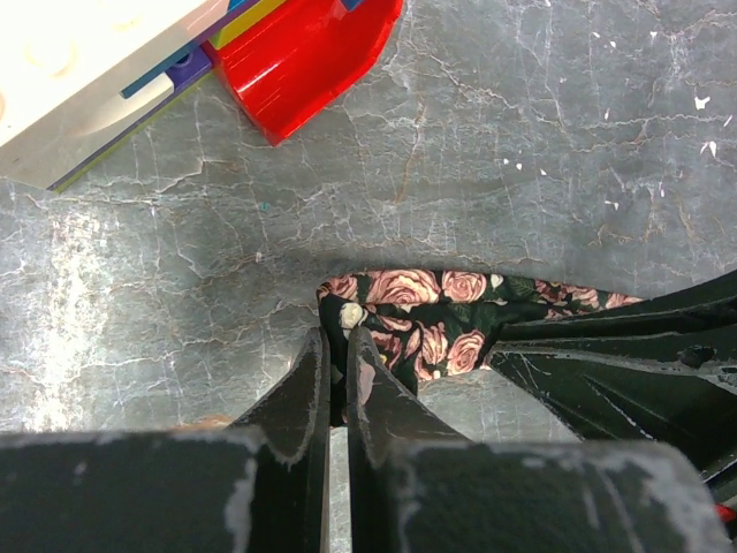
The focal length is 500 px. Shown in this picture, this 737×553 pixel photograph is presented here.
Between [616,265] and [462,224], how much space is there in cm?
9.2

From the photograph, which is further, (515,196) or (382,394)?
(515,196)

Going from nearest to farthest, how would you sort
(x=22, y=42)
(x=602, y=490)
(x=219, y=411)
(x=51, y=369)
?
(x=602, y=490) → (x=22, y=42) → (x=51, y=369) → (x=219, y=411)

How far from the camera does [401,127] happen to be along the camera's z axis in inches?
7.89

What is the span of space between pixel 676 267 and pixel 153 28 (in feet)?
0.89

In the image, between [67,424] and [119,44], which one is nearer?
[119,44]

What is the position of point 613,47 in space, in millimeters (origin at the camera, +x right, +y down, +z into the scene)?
(114, -107, 237)

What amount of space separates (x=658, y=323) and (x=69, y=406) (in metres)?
0.21

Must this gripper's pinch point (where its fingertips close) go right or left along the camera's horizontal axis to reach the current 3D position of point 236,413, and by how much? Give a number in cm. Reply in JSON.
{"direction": "left", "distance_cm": 4.2}

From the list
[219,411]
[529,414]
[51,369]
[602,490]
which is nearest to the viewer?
[602,490]

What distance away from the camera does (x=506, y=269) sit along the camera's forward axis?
22.6 cm

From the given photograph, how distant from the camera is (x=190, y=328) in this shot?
0.583ft

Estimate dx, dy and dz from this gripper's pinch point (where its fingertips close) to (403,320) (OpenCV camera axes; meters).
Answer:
(0.022, -0.002, 0.044)

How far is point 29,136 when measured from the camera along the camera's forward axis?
9.4 centimetres

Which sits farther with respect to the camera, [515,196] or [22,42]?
[515,196]

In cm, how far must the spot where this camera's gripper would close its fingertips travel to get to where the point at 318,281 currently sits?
4.9

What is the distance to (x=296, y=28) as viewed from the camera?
0.515 ft

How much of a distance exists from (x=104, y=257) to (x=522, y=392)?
0.19m

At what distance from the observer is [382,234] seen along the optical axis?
202mm

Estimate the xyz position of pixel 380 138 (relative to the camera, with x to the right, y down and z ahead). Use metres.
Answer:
(0.005, -0.054, 0.197)

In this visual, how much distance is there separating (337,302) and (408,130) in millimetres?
87

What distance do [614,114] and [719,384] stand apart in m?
0.14

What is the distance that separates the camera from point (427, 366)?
0.647ft

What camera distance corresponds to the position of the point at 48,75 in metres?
0.09

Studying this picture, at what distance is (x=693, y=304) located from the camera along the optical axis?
172mm

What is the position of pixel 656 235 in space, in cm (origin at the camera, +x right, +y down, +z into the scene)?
(14.7, -2.1, 25.9)

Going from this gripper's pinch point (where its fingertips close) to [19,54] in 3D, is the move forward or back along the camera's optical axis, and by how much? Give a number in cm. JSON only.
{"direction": "back", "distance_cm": 6.2}
